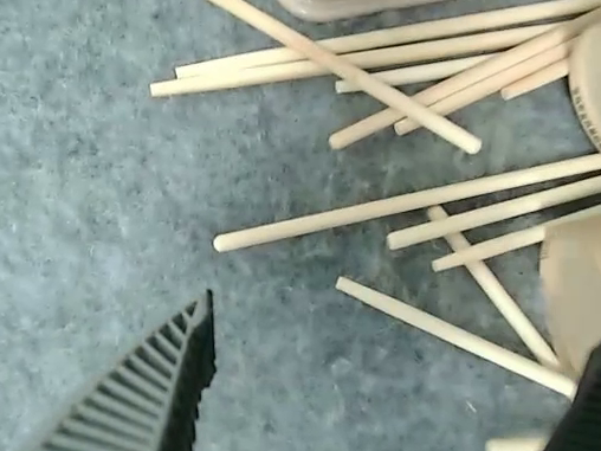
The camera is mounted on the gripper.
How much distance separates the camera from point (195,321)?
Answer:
Depth: 11.5 cm.
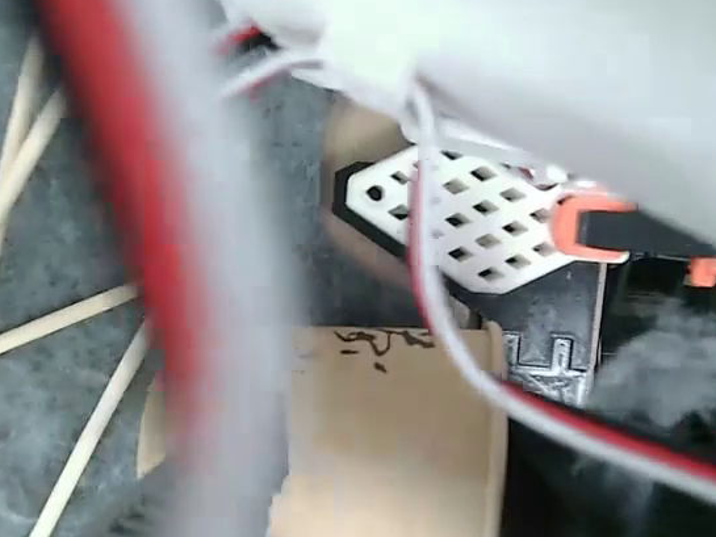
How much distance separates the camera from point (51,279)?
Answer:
Depth: 17.8 cm.
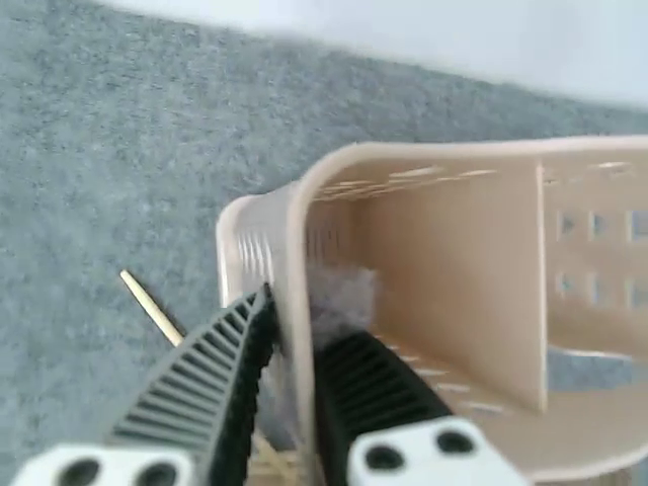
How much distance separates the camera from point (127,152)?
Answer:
Depth: 23.4 cm.
